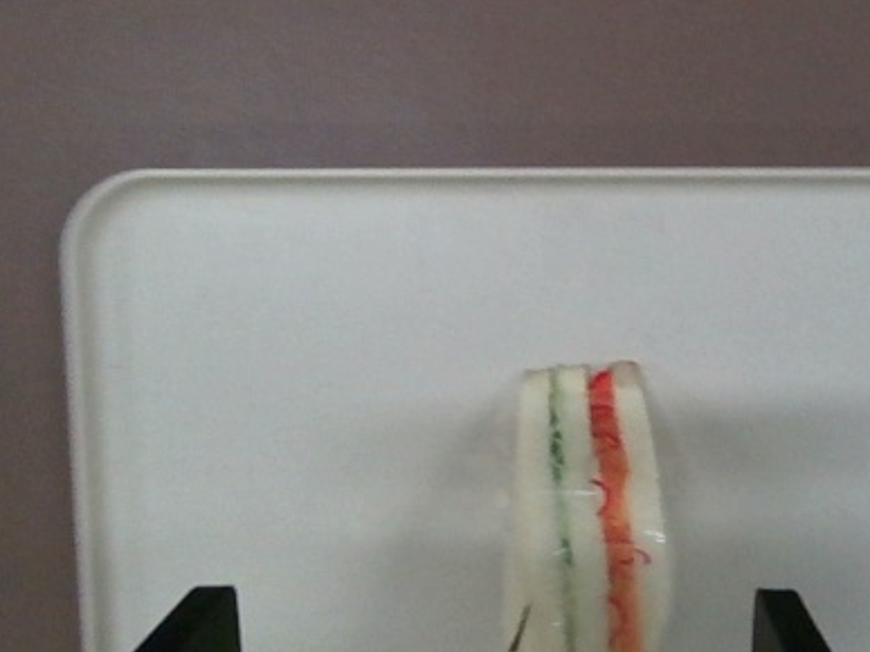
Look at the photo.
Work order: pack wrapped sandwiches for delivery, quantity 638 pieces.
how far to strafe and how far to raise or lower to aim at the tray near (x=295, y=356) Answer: Just 4 in left and 0 in up.
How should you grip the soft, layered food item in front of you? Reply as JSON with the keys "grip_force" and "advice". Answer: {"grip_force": "light", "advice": "Close gently on its two outer sides and avoid squeezing, so that the layers don't get crushed."}
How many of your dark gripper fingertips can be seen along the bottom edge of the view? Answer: Two
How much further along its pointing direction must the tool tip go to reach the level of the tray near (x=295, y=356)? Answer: 7 in from the fingertips.
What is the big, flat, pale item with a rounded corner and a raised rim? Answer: A white tray
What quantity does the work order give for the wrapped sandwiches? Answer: The work order gives a quantity of 638 pieces.
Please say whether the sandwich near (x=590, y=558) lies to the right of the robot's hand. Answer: yes
